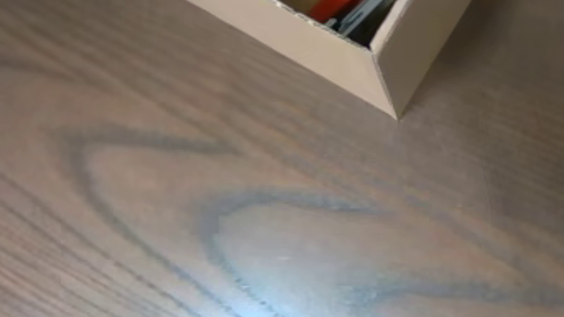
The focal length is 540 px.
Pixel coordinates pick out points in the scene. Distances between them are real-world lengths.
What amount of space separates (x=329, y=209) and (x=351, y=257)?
0.03 meters

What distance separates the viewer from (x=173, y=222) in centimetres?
31.3

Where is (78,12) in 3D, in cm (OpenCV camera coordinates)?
(-12.1, -8.8, 35.3)

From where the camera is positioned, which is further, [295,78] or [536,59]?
[295,78]

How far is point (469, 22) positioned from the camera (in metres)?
0.28

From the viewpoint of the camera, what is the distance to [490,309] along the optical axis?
10.03 inches

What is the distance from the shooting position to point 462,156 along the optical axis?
0.27 meters

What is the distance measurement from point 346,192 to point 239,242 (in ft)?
0.21

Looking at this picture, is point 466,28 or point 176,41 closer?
point 466,28

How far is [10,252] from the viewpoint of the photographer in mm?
341

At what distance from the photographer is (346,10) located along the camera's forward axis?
27.9 cm

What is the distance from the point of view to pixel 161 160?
32.1 cm

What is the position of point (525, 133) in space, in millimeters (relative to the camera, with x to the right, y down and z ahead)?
(127, -13, 264)

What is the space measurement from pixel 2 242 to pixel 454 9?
291 mm

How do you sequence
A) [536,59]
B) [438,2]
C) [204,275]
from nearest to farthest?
[438,2] → [536,59] → [204,275]

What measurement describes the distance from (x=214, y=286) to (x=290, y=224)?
54mm

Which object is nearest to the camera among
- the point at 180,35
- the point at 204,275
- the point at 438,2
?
the point at 438,2

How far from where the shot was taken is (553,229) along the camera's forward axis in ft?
0.83

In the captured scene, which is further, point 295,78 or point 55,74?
point 55,74

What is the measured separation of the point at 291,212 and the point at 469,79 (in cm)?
12.0

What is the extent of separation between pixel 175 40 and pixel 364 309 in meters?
0.19

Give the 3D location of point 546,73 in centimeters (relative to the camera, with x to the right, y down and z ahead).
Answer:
(14.0, -4.6, 26.5)

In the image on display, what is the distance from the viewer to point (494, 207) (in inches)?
10.33
